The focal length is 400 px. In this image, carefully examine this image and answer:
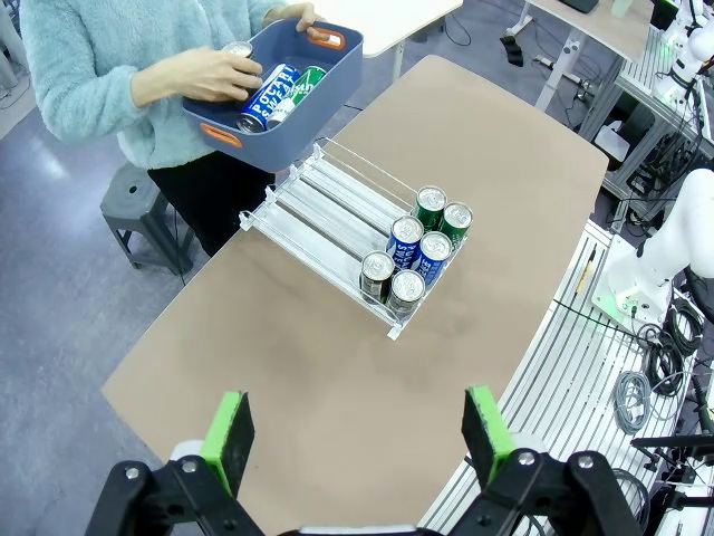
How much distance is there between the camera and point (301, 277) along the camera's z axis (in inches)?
29.40

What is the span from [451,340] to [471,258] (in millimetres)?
174

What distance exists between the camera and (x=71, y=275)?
64.59 inches

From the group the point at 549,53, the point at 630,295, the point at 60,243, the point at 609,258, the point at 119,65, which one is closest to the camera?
the point at 119,65

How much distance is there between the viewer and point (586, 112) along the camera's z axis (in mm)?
2315

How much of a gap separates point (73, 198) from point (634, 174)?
309.5 cm

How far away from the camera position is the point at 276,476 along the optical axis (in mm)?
601

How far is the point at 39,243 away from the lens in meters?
1.70

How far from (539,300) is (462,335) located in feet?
0.61

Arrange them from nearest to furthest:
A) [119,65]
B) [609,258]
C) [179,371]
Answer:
1. [119,65]
2. [179,371]
3. [609,258]

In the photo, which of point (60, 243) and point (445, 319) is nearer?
point (445, 319)

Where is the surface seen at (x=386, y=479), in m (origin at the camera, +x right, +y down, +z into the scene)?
(0.047, 0.348, 0.608)

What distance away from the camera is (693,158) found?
160.4 centimetres

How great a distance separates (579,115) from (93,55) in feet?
8.96

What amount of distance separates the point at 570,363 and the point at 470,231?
0.40 m

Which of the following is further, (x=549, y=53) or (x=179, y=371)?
(x=549, y=53)

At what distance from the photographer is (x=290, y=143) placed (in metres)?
0.59

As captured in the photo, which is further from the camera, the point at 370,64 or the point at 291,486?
the point at 370,64

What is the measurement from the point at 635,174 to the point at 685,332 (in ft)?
4.18

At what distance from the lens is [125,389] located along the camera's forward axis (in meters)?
0.64

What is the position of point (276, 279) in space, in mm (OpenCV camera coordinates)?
(-154, 17, 742)

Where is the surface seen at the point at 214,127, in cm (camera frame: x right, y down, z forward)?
(-21.7, -21.6, 55.5)

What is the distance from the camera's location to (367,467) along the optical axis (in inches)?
24.23
